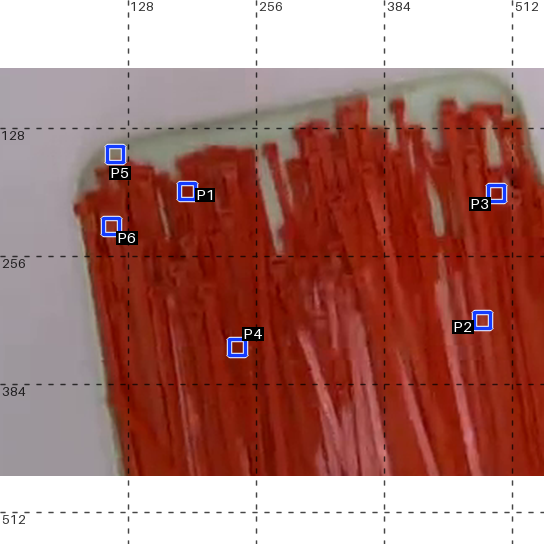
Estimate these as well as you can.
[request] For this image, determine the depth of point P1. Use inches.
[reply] 14.8
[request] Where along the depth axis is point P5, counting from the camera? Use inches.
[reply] 15.0
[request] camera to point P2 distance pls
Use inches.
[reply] 14.3
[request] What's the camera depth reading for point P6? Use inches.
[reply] 14.5
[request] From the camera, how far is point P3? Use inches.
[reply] 14.4
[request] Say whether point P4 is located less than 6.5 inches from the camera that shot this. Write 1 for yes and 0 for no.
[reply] 0
